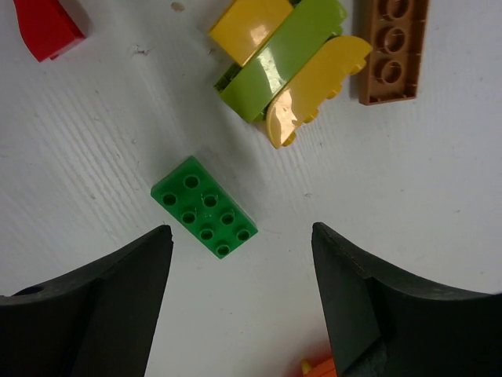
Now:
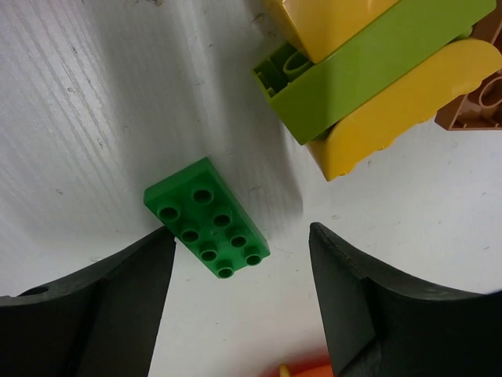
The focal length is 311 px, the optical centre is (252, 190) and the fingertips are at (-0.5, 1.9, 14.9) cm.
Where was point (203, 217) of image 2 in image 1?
[196, 200]
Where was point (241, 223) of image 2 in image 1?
[227, 204]
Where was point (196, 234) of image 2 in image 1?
[193, 216]
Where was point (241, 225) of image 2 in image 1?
[227, 206]
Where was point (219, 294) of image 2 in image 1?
[225, 278]
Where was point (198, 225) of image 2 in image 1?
[194, 208]
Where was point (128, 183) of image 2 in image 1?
[140, 183]
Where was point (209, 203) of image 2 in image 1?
[198, 187]
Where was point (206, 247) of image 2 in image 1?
[203, 227]
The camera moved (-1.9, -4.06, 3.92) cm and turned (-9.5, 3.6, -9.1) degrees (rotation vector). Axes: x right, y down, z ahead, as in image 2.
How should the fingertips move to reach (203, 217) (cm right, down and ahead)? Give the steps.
In image 1: (196, 200)
Lens distortion: small
Without the rotation = (196, 200) rotated by (9.5, -3.6, 9.1) degrees = (178, 137)
Disparity in y = 137 - 217 = -80 px
Pixels from centre = 137 - 190 = -53 px
Depth = (focal length · move down - pixels from centre · move ahead) / disparity = (311 · (-4.06) - (-53) · 3.92) / (-80) = (-1262.66 - (-207.76)) / (-80) = -1054.9 / (-80) = 13.2 cm
Right of the camera = (x - centre x) · depth / focal length = (203 - 252) · 13.2 / 311 = -2.1 cm
Down from the camera = (y - centre y) · depth / focal length = (217 - 190) · 13.2 / 311 = 1.1 cm
Offset = (right, down, depth) - fingertips = (-2.1, 1.1, 13.2) - (-0.5, 1.9, 14.9) = (-1.6, -0.8, -1.7) cm
Between the fingers? no
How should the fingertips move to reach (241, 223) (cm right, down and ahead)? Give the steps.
In image 1: (227, 204)
Lens distortion: small
Without the rotation = (227, 204) rotated by (9.5, -3.6, 9.1) degrees = (209, 147)
Disparity in y = 147 - 223 = -76 px
Pixels from centre = 147 - 190 = -43 px
Depth = (focal length · move down - pixels from centre · move ahead) / disparity = (311 · (-4.06) - (-43) · 3.92) / (-76) = (-1262.66 - (-168.56)) / (-76) = -1094.1 / (-76) = 14.4 cm
Right of the camera = (x - centre x) · depth / focal length = (241 - 252) · 14.4 / 311 = -0.5 cm
Down from the camera = (y - centre y) · depth / focal length = (223 - 190) · 14.4 / 311 = 1.5 cm
Offset = (right, down, depth) - fingertips = (-0.5, 1.5, 14.4) - (-0.5, 1.9, 14.9) = (0.0, -0.4, -0.5) cm
Between the fingers? yes
